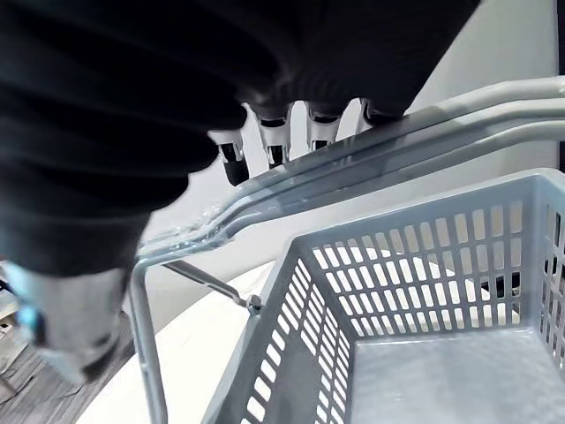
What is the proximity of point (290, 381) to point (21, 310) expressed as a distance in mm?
232

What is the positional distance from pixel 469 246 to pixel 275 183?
280 millimetres

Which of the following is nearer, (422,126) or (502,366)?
(422,126)

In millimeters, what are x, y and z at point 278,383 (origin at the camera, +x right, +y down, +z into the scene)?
(3, 147, 243)

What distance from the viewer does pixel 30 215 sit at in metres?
0.063

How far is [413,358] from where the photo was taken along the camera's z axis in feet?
1.103

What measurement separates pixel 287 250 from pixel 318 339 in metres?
0.115

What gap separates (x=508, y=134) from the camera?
0.077 meters

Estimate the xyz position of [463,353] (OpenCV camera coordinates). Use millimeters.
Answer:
(224, 156, 316)

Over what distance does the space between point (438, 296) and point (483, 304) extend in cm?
4.7

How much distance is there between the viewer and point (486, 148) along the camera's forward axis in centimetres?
7.9

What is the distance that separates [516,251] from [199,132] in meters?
0.342

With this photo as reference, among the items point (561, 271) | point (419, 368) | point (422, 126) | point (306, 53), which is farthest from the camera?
point (419, 368)

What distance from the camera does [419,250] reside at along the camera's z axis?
28.9 centimetres

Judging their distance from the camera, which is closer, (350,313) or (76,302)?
(76,302)

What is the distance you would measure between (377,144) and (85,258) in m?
0.093

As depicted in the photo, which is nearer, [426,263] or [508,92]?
[508,92]

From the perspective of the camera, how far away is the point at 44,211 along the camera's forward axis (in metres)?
0.063

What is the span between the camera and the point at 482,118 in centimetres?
7.7

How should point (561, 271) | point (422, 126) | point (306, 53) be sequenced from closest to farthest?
point (306, 53) < point (422, 126) < point (561, 271)

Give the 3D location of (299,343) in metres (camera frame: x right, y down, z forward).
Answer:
(0.026, 0.129, 0.285)

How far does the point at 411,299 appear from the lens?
337 mm

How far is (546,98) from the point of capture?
0.071 metres
